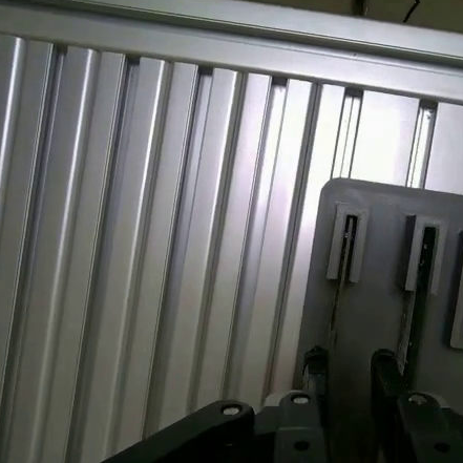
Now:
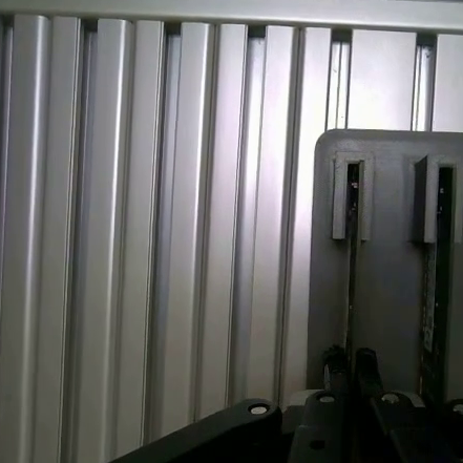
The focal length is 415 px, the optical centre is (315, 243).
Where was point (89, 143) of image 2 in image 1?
[121, 165]
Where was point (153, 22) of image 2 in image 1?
[189, 65]
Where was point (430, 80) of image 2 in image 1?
[428, 142]
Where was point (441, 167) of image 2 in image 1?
[426, 227]
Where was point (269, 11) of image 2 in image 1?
[292, 66]
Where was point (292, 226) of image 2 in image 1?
[292, 258]
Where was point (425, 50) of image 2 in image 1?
[427, 112]
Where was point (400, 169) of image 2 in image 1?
[393, 219]
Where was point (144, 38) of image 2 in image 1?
[179, 77]
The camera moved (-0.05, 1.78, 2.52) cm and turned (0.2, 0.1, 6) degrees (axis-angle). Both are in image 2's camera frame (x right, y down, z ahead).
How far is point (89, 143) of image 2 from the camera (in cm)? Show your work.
In image 1: (121, 165)
Lens distortion: small
With the camera's turn undone = (121, 165) rotated by (-0.2, -0.1, -6) degrees = (113, 187)
Shift in y = 187 − 143 = 44 px
Pixels from centre = 187 − 243 = -56 px
Depth = (focal length × move down − pixels from centre × move ahead) ÷ shift = (415 × 1.78 − (-56) × 2.52) ÷ 44 = (738.7 − (-141.12)) ÷ 44 = 879.82 ÷ 44 = 20.0 cm
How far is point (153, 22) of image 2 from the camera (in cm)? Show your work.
In image 1: (189, 65)
Lens distortion: small
With the camera's turn undone = (189, 65) rotated by (-0.2, -0.1, -6) degrees = (171, 81)
Shift in y = 81 − 22 = 59 px
Pixels from centre = 81 − 243 = -162 px
Depth = (focal length × move down − pixels from centre × move ahead) ÷ shift = (415 × 1.78 − (-162) × 2.52) ÷ 59 = (738.7 − (-408.24)) ÷ 59 = 1146.94 ÷ 59 = 19.4 cm
